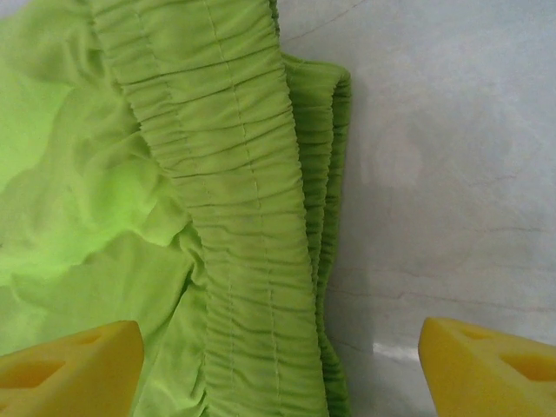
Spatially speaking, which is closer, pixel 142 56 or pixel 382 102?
pixel 142 56

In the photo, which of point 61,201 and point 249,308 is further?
point 61,201

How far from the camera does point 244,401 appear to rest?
0.382 feet

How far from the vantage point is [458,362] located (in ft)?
0.244

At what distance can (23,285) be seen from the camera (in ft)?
0.681

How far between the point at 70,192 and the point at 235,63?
88 millimetres

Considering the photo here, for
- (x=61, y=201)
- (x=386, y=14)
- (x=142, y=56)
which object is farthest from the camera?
(x=61, y=201)

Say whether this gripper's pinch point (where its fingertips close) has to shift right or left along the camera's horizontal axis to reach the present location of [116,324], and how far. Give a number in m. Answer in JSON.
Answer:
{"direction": "left", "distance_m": 0.041}

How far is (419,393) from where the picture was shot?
13.2 cm

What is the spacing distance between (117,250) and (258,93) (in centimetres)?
11.3

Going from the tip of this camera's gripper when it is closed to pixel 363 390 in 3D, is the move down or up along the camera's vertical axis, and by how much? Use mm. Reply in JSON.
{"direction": "down", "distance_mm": 41}

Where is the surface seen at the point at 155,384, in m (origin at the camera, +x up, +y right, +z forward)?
(-0.071, -0.048, 0.137)

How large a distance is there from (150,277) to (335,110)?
0.108 meters

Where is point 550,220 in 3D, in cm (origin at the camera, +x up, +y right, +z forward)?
(-0.3, 8.5, 10.4)

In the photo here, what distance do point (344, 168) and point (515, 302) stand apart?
73 mm

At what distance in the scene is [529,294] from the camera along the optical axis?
0.110 m

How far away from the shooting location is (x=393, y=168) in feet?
0.396

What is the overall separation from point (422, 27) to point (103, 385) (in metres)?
0.134

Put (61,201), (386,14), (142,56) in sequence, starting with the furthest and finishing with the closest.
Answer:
(61,201) > (386,14) > (142,56)

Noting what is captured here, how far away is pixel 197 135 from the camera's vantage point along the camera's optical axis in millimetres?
97

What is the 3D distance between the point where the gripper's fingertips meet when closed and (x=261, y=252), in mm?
26

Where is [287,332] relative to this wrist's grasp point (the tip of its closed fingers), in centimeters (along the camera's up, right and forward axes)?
(-0.5, 0.3, 1.8)

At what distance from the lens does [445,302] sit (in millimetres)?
122

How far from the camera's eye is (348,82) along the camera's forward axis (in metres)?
0.117

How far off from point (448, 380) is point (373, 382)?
6.9 centimetres

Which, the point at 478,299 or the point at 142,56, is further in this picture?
the point at 478,299

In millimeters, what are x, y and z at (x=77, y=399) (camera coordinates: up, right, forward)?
(-37, -38, 66)
